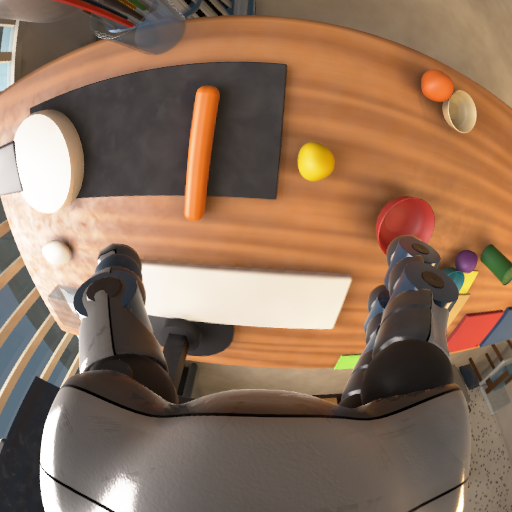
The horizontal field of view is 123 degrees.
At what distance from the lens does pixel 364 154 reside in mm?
336

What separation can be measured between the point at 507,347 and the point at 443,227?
4.269 m

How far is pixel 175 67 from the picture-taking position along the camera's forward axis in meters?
0.264

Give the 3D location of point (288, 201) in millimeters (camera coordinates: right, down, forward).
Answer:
(54, -91, 390)

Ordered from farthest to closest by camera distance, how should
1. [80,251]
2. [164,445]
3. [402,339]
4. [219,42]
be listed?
1. [80,251]
2. [219,42]
3. [402,339]
4. [164,445]

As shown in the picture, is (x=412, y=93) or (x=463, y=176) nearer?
(x=412, y=93)

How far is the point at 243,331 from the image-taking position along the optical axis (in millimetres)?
577

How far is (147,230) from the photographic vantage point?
0.430 m

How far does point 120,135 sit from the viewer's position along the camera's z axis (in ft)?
1.054

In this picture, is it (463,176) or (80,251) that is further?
(80,251)

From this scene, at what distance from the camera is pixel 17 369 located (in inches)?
19.12

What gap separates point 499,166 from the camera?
0.298 metres

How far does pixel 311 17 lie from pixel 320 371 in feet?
8.402

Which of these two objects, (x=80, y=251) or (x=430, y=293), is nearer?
(x=430, y=293)

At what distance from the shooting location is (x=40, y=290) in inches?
22.14

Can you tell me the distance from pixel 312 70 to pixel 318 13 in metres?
0.888

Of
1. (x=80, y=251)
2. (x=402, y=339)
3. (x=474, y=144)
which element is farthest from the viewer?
(x=80, y=251)

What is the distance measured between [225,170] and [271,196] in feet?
0.279

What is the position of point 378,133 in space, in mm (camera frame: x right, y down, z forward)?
(197, -197, 314)

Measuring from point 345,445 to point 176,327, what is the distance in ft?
1.764

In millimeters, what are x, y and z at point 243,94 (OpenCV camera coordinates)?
(-18, -234, 291)

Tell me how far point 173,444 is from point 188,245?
0.439 metres

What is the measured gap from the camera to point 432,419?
0.027 meters
